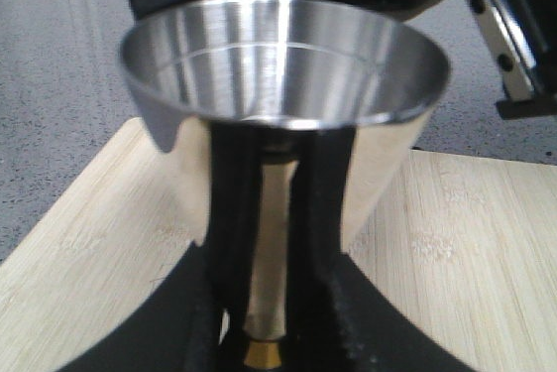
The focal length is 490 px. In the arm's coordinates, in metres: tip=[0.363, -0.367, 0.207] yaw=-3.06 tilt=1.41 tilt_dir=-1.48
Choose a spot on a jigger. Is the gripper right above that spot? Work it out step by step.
Jigger: pixel (279, 87)
Where the gripper would land: (264, 257)
Offset right in the image: about 0.003 m
Offset up in the image: about 0.005 m
Image right, in the arm's axes = (cos(yaw), sin(yaw)) = (cos(-3.06), sin(-3.06)) = (-0.997, -0.082)
Image up, in the arm's axes = (-sin(yaw), cos(yaw)) = (0.082, -0.997)
Move = offset right * image right + offset up * image up = 0.003 * (-0.997, -0.082) + 0.005 * (0.082, -0.997) = (-0.003, -0.005) m
Target = tip + move = (0.363, -0.367) + (-0.003, -0.005) = (0.360, -0.372) m
Distance to move = sqrt((-0.003)^2 + (-0.005)^2) = 0.006 m
Lined up (within 0.02 m)? 0.006 < 0.02, so yes
